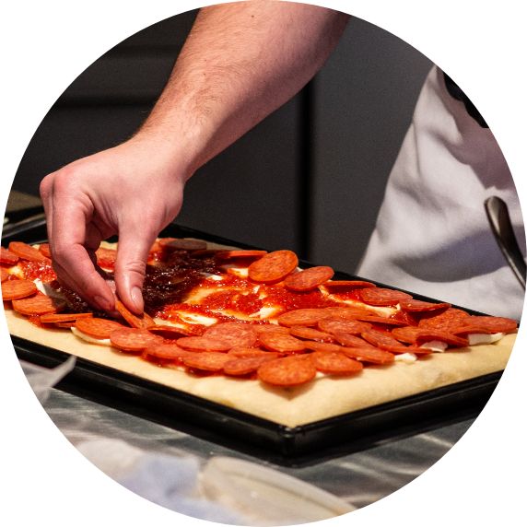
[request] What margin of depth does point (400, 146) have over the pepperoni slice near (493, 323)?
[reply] 31cm
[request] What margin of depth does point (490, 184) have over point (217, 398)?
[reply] 31cm
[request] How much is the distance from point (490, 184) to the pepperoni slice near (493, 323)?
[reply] 20cm
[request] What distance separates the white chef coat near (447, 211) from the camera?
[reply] 154cm
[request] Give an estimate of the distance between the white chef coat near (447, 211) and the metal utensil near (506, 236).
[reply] 10cm
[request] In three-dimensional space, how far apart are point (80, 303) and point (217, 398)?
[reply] 25cm
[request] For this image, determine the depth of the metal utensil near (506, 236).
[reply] 145cm
